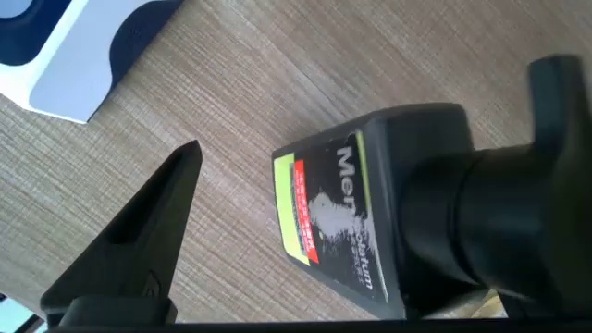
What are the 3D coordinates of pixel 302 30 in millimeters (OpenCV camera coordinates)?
(3, -77, 176)

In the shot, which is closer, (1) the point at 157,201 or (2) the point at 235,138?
(1) the point at 157,201

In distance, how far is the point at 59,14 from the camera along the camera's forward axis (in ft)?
0.34

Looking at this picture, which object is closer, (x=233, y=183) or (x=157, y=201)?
(x=157, y=201)

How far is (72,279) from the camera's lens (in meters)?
0.07

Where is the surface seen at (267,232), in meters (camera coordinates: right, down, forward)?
(-0.018, 0.042, 0.183)

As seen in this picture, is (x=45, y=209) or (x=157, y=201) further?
(x=45, y=209)

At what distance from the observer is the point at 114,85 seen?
15.5 centimetres

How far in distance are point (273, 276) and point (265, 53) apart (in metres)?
0.13

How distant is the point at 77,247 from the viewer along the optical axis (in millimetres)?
169

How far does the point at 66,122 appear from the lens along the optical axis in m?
0.16

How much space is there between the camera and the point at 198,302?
0.18 metres

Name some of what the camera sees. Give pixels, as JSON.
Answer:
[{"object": "small dark bottle", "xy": [342, 222]}]

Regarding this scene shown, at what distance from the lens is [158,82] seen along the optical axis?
16.8 centimetres

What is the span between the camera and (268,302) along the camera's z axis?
0.615 feet

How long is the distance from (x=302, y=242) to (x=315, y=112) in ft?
0.28

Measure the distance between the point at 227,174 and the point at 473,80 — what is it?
165mm

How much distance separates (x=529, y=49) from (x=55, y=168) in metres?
0.29
